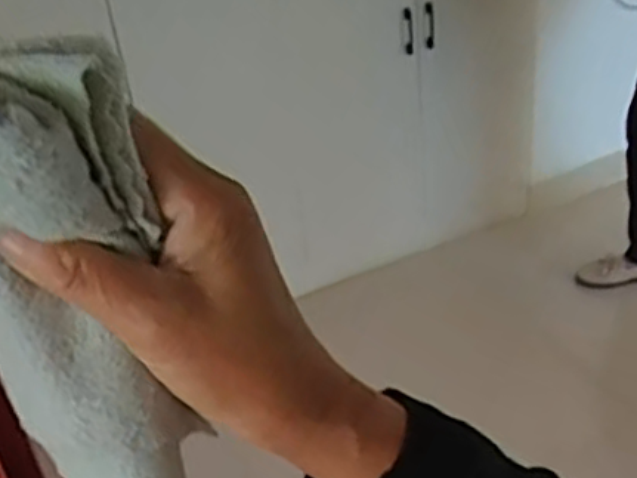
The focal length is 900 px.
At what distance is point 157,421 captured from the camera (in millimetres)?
295

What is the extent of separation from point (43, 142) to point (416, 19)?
2.365 metres

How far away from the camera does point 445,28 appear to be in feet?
8.591

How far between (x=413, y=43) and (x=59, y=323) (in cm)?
239.8

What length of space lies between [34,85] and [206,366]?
98 millimetres

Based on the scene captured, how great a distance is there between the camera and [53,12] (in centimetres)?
176.6

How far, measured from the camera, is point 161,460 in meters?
0.296

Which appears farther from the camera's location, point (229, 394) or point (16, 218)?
point (229, 394)

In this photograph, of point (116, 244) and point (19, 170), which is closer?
point (19, 170)

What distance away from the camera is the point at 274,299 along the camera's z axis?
30.4 centimetres

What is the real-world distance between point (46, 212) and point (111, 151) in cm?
2.7

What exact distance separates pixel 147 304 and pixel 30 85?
0.240ft

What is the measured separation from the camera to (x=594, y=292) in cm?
250.4

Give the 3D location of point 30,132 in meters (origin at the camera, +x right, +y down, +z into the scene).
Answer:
(-0.075, -0.028, 0.235)

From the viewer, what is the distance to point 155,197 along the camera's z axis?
28.7 centimetres

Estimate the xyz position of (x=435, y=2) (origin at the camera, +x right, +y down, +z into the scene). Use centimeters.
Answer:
(32.0, -64.8, 250.2)

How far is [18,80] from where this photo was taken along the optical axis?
9.95 inches

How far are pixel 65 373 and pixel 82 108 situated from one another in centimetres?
8.9

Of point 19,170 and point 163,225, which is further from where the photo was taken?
point 163,225

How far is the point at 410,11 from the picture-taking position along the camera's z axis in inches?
97.18

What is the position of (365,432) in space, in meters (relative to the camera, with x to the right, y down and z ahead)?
(0.016, 0.066, 0.306)
